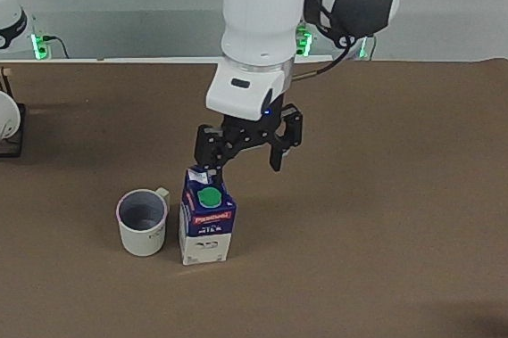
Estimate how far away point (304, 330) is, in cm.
88.9
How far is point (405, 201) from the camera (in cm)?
103.2
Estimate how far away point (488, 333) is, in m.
0.891
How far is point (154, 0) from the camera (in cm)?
186.0
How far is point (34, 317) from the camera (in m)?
0.895
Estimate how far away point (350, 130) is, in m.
1.135
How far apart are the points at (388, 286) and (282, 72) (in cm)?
50.3
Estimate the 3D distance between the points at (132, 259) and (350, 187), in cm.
44.0
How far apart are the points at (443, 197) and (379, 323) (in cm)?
30.0
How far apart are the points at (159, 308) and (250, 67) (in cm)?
46.6
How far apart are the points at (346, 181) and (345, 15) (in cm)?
52.0
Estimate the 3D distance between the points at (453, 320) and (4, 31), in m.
1.082
